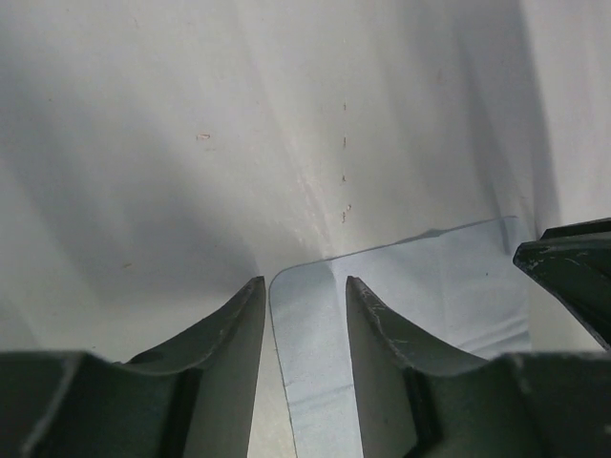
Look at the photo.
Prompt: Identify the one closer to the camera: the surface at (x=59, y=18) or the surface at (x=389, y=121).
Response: The surface at (x=59, y=18).

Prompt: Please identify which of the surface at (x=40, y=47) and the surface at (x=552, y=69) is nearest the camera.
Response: The surface at (x=40, y=47).

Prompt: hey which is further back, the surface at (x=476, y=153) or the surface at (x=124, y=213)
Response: The surface at (x=476, y=153).

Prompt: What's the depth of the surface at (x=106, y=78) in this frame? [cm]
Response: ~12.4 centimeters.

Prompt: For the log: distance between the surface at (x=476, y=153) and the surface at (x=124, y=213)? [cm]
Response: ~15.6 centimeters.

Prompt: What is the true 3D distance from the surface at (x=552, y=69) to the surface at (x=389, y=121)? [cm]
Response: ~9.6 centimeters.

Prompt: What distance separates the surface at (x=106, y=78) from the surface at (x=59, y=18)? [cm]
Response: ~2.1 centimeters.

